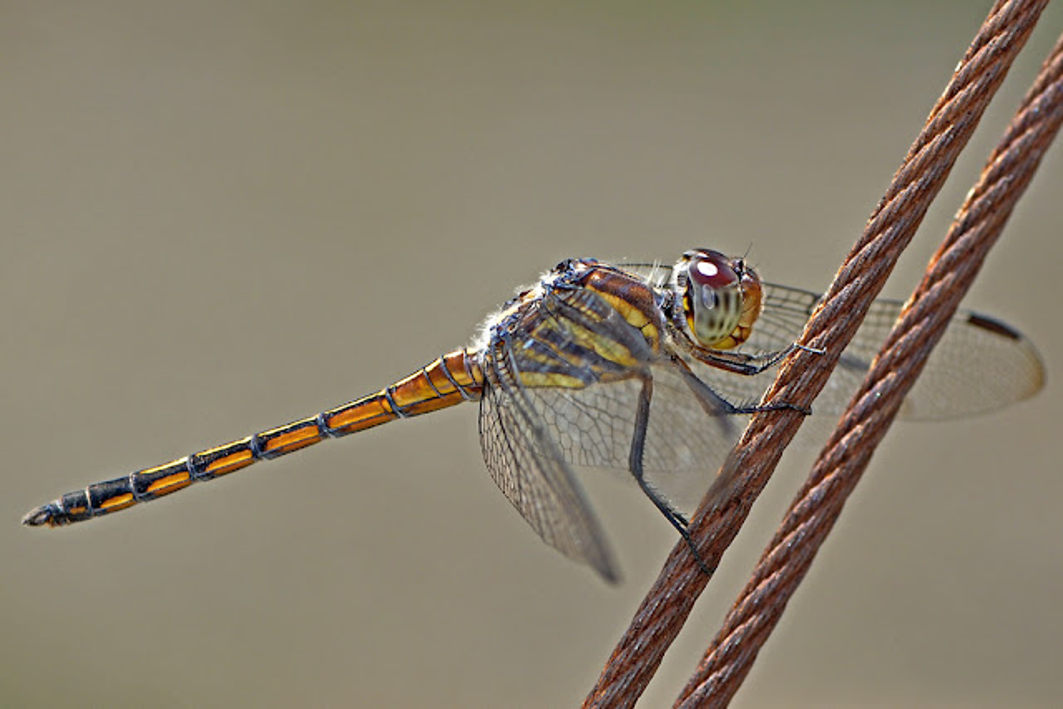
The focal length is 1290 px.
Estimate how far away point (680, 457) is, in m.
0.067
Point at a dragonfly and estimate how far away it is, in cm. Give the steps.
Pixel: (613, 391)
Endpoints: (32, 515), (1028, 341)
Apparent span = sqrt((1028 - 32)^2 + (515 - 341)^2) = 1011 px
Physical span: about 5.4 cm
Distance from the camera = focal length * physical span / apparent span = 1290 * 5.4 / 1011 = 6.9 cm
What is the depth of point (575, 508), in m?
0.060
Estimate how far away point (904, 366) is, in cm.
4.9
